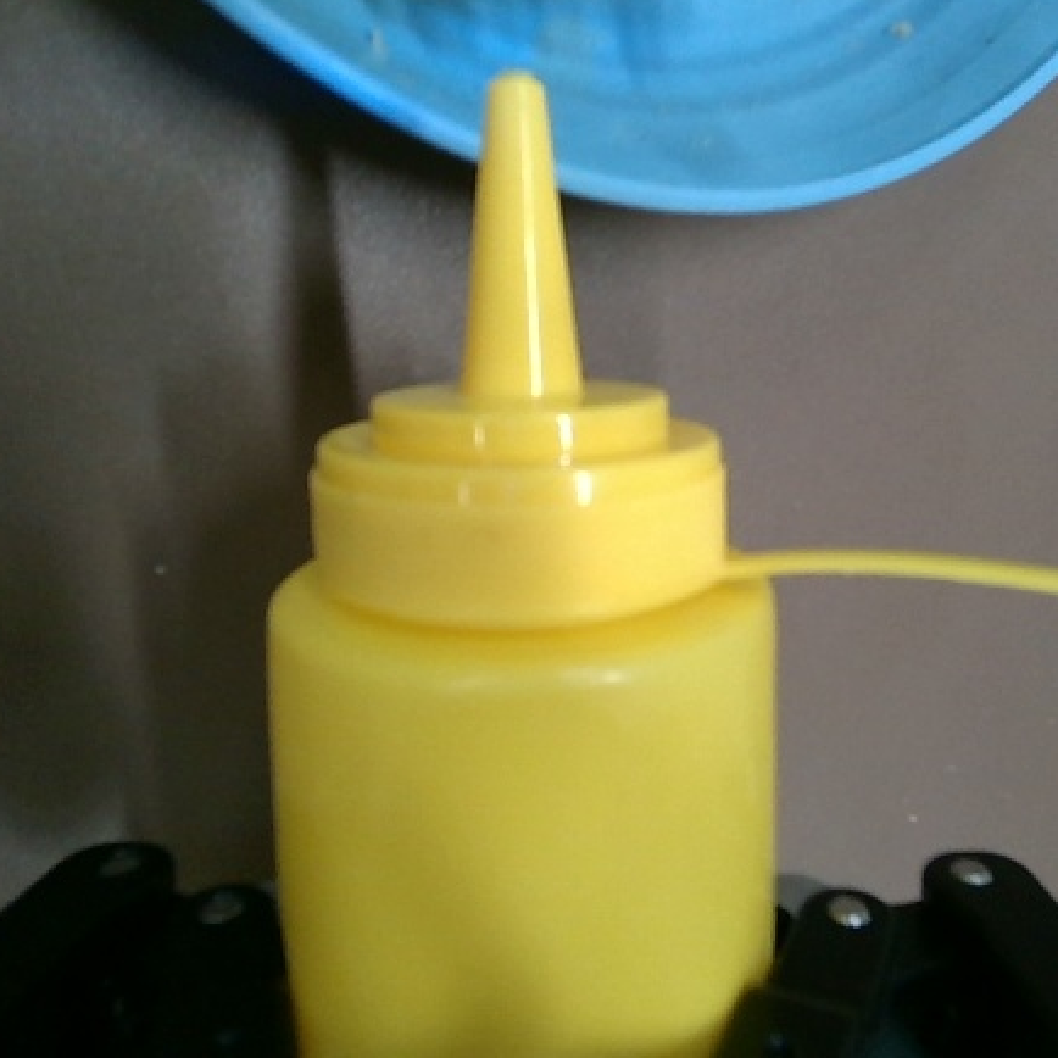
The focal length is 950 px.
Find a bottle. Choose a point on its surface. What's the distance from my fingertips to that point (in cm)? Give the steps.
Where the fingertips would meet: pixel (575, 820), depth ≈ 16.4 cm
Bottle: pixel (520, 661), depth ≈ 8.1 cm
Forward = object depth − fingertip depth = 8.1 − 16.4 = -8.3 cm
Right of the fingertips ≈ 0.1 cm
Down from the fingertips ≈ -4.4 cm
Distance = √(forward² + right² + down²) = √((-8.3)² + 0.1² + (-4.4)²) = 9.4 cm
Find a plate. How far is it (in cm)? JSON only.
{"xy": [725, 76], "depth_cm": 14.0}
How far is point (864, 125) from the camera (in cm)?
14.3
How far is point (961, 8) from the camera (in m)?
0.151
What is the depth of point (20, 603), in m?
0.126
